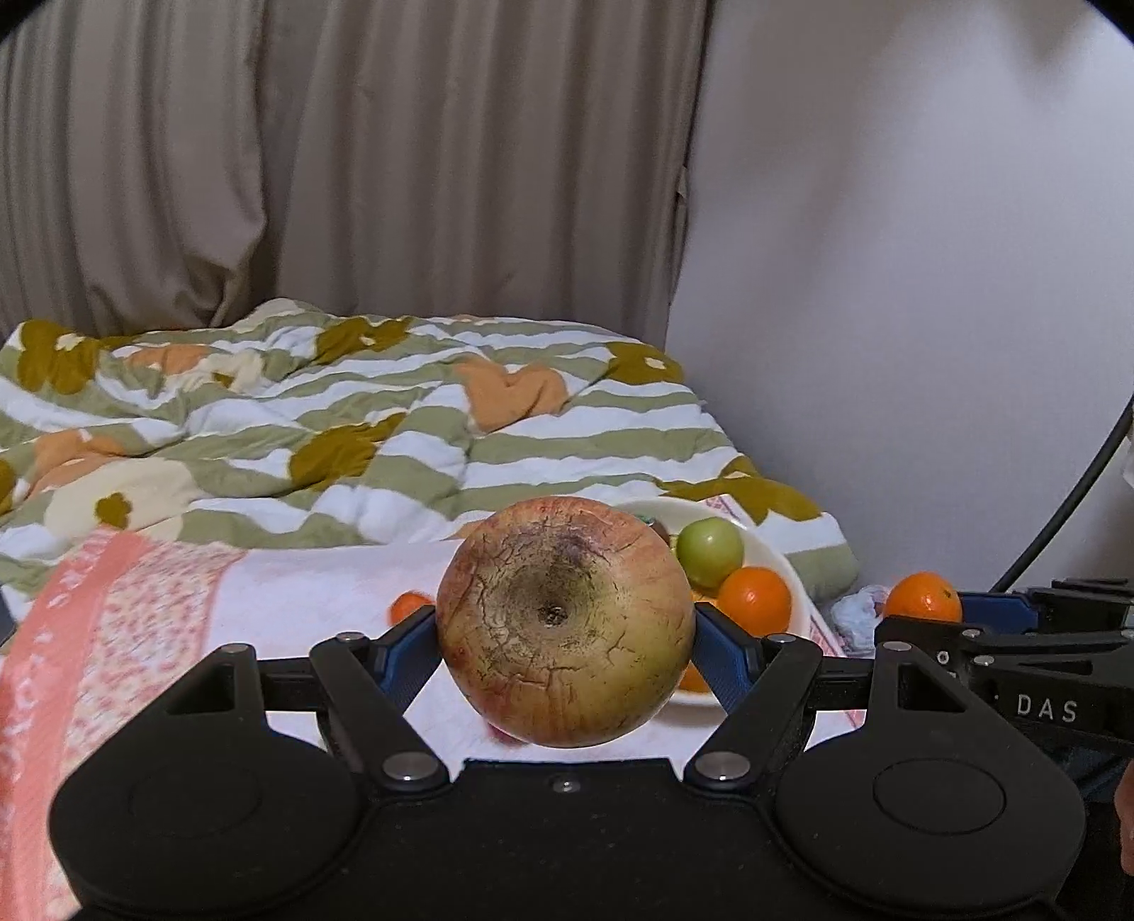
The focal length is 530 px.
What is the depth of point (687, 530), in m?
0.41
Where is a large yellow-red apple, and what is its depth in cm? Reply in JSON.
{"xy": [565, 624], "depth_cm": 12.0}
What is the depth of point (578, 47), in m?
0.97
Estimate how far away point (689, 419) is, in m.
0.98
